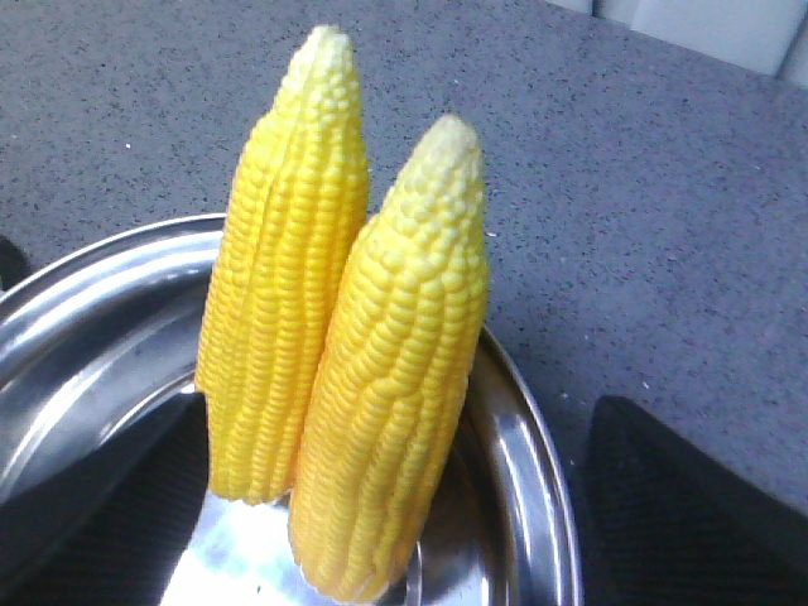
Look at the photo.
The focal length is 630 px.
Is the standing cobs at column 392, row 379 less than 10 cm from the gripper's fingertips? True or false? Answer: true
